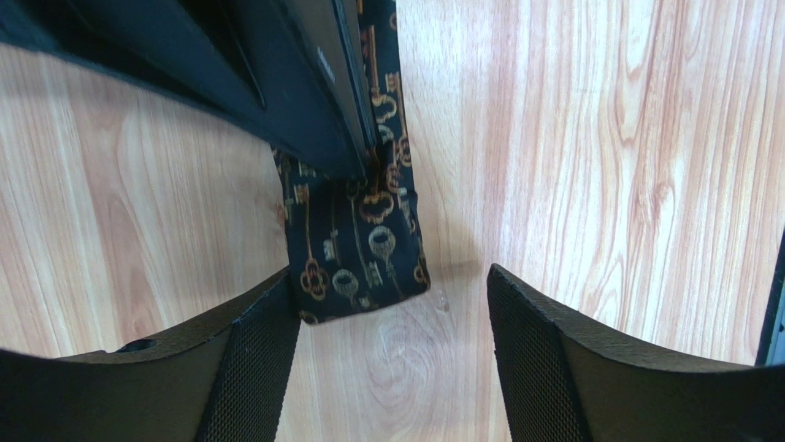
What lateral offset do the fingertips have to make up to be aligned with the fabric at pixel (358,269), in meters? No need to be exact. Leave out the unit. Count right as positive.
-0.01
